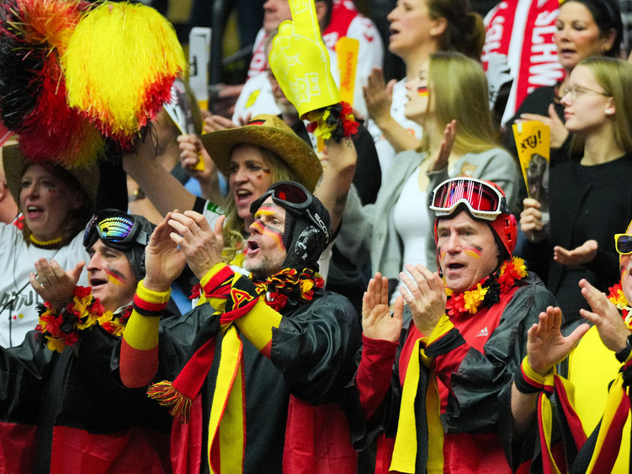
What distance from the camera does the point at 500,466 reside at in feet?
28.8

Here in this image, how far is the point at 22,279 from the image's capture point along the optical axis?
11.9m

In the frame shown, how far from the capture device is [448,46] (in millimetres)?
14136

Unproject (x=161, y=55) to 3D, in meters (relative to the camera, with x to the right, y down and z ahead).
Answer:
(-0.79, -0.92, 10.92)

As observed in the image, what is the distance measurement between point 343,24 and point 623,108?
17.5 feet

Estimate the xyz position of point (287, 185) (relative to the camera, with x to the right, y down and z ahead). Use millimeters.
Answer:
(-130, -233, 9706)

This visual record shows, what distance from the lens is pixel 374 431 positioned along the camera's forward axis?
9.11 meters

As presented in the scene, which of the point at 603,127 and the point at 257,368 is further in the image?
the point at 603,127

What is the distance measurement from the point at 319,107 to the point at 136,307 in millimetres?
1865

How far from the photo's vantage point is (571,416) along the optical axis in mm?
8656

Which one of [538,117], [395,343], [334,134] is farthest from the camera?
[538,117]

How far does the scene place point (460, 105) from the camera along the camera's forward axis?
12.3 m

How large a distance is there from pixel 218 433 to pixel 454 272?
135 centimetres

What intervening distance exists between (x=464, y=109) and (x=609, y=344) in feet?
15.1

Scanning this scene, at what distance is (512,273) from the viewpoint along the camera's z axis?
30.6 feet

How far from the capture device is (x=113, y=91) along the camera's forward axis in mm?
10588

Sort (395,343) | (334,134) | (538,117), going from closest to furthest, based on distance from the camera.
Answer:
(395,343), (334,134), (538,117)

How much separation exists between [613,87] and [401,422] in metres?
3.41

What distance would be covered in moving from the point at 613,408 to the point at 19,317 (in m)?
4.53

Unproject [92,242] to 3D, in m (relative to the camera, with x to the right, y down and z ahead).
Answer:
(-1.11, 0.03, 10.68)

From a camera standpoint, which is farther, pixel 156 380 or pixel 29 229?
pixel 29 229

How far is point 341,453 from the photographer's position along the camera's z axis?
9046 mm

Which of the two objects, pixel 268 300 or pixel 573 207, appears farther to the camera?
pixel 573 207
